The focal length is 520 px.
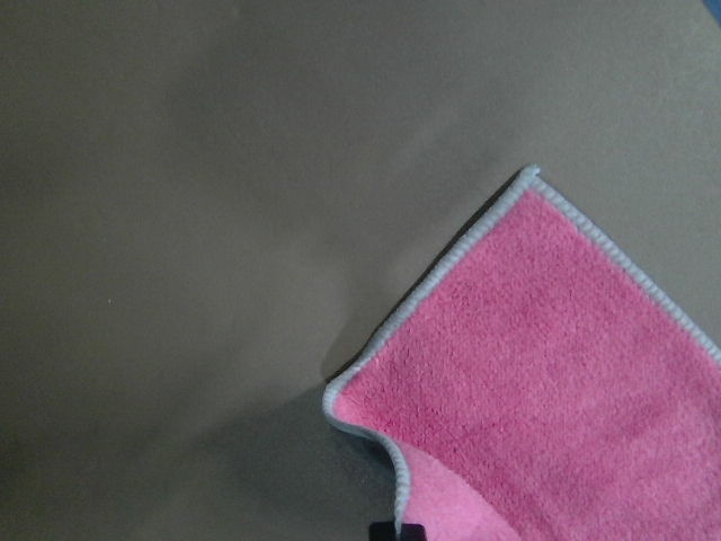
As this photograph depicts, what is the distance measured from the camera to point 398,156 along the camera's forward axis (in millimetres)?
212

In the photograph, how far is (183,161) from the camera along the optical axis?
0.689 feet

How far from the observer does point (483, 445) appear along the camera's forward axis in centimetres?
23.8

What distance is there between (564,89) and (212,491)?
232 millimetres

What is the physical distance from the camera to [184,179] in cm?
21.2

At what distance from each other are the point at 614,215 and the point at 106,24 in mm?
216

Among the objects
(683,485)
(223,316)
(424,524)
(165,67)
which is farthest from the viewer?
(683,485)

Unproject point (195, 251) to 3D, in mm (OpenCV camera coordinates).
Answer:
(-69, -9, 218)

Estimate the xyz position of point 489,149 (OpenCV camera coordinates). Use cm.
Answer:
(5.2, -5.1, 21.3)

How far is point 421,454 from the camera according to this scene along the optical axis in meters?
0.206

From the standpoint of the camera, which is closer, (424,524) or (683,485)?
(424,524)

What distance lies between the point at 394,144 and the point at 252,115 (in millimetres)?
57

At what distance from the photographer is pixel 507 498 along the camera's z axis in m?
0.243

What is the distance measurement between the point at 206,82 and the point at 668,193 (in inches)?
7.62

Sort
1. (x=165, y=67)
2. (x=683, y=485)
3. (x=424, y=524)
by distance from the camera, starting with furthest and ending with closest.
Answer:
(x=683, y=485), (x=165, y=67), (x=424, y=524)

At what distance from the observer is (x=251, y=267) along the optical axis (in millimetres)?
220

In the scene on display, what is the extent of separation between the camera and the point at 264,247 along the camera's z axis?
0.219 metres

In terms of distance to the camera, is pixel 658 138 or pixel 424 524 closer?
pixel 424 524

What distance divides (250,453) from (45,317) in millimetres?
106

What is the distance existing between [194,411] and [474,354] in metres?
0.127

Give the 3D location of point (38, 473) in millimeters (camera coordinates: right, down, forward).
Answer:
(-147, 91, 237)

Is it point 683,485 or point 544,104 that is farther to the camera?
point 683,485

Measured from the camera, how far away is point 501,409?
0.235 m
